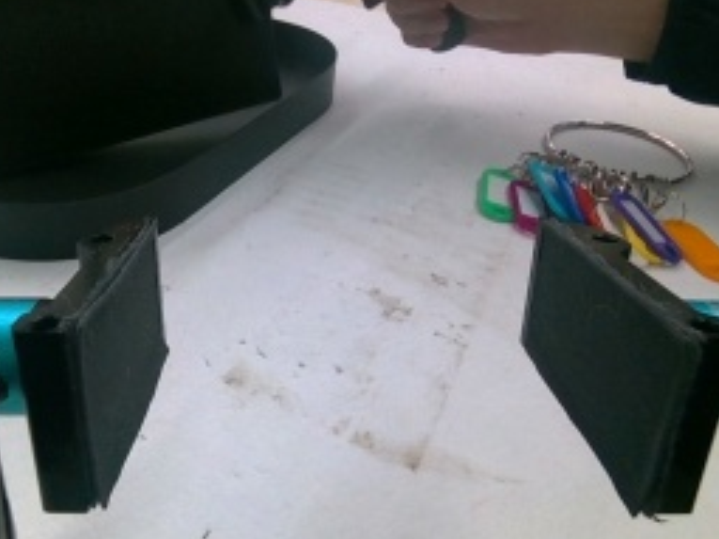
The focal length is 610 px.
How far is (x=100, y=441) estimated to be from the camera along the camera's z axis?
77mm

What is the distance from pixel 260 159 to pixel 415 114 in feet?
0.424

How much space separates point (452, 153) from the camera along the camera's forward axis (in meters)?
0.381

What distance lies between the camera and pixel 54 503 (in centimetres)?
7.5

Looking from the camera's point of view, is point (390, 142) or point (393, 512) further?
point (390, 142)

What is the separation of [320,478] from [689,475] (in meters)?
0.133

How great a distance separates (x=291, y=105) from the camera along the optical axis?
360 millimetres

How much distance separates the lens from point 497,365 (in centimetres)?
24.6

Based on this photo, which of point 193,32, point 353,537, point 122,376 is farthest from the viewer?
point 193,32

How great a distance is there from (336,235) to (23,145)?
0.173 metres

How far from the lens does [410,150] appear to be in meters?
0.380

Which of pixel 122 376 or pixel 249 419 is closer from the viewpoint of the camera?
pixel 122 376

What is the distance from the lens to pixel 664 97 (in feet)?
1.616

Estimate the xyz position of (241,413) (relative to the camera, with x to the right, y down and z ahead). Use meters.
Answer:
(-0.042, 0.050, 0.211)

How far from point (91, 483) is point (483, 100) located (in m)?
0.424

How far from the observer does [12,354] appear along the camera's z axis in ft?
0.249

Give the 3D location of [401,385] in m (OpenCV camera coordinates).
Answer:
(0.015, 0.043, 0.231)

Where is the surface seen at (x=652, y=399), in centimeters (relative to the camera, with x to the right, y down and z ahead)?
(3.7, 1.6, 8.3)

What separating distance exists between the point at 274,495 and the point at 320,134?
0.249m

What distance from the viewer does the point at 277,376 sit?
226mm

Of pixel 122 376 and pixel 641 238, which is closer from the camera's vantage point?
pixel 122 376

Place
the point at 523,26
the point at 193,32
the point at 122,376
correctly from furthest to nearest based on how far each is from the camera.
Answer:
the point at 523,26 > the point at 193,32 > the point at 122,376

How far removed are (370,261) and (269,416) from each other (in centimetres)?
10.0
